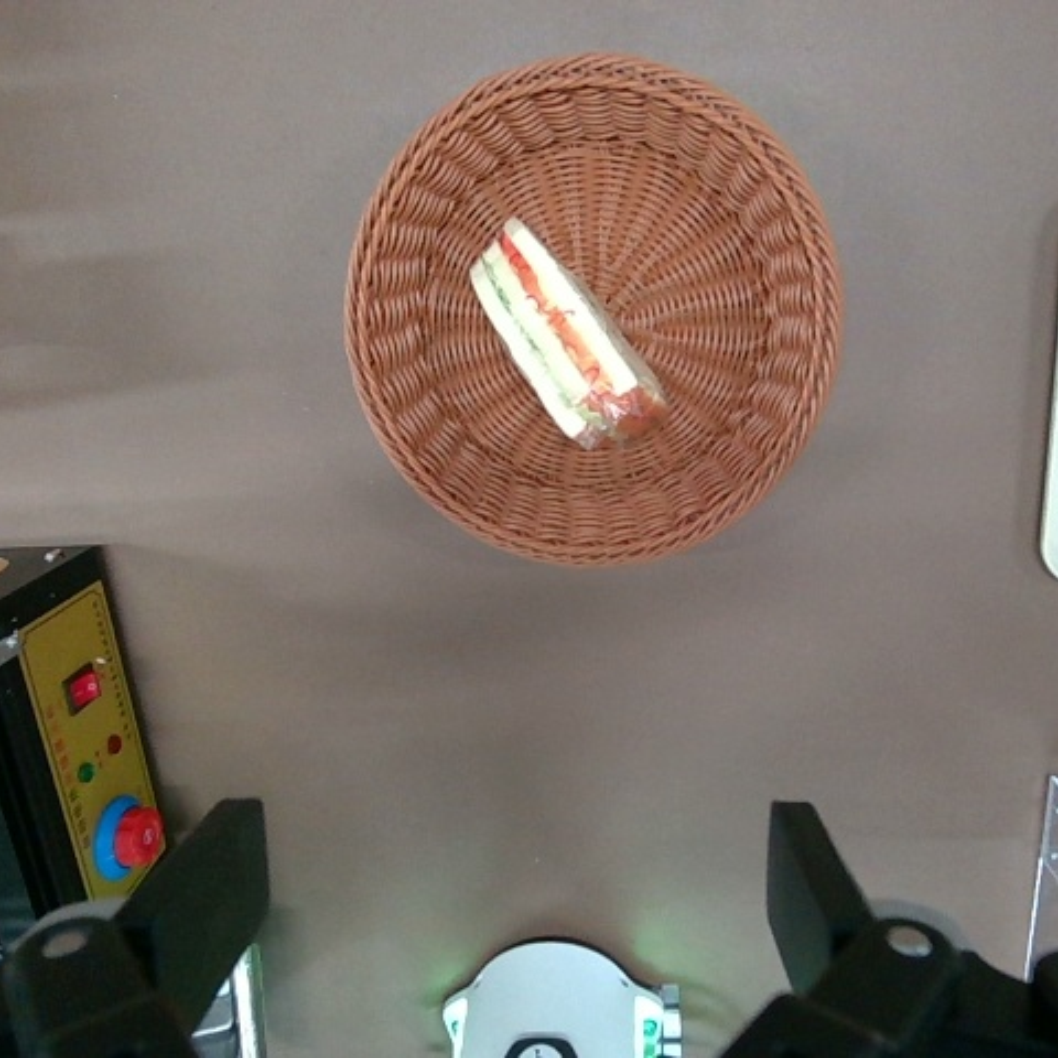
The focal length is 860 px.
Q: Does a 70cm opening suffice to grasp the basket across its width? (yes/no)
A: Yes.
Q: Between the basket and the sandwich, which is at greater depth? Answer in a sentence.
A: Between the basket and the sandwich, the object deeper in the scene is the basket.
